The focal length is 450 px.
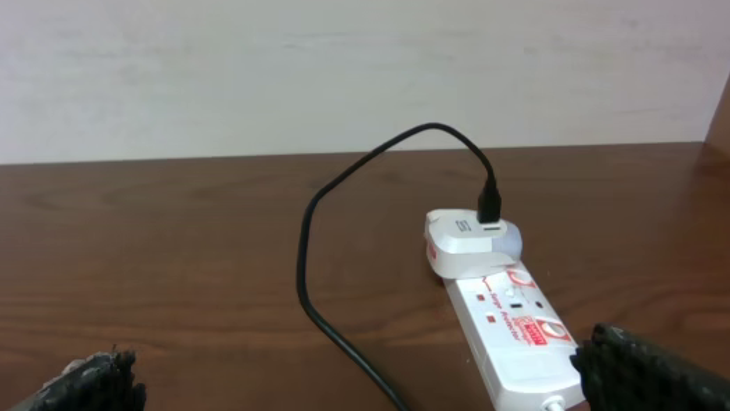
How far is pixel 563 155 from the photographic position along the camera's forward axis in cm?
62.6

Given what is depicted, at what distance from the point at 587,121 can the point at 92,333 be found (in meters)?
0.637

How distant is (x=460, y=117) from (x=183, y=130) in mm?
374

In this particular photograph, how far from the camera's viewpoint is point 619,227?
46.5 cm

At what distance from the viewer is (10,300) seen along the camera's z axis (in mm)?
342

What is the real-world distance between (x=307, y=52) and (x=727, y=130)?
0.575 metres

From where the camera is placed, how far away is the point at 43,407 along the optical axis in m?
0.068

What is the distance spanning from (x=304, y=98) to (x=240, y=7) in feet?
0.428

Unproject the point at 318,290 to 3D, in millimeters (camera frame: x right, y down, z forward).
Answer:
(-39, 70, 368)

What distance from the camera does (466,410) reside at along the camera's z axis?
10.85 inches

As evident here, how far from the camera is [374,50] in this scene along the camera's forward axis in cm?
56.9

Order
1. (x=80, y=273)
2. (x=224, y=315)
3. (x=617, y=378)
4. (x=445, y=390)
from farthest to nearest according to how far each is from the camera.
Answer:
(x=80, y=273) → (x=224, y=315) → (x=445, y=390) → (x=617, y=378)

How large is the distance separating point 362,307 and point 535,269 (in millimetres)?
159

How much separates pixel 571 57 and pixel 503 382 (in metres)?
0.479

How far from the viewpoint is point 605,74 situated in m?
0.613

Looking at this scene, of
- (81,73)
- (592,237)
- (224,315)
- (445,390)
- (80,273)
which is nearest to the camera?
(445,390)

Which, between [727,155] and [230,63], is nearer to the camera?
[230,63]

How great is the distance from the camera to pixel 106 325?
0.324 metres

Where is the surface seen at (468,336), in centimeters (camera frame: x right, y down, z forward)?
(7.2, 9.2, 31.8)

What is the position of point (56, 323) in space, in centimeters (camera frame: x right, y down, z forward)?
(-23.2, 8.9, 32.3)

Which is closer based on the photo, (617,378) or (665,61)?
(617,378)

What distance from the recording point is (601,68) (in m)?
0.608
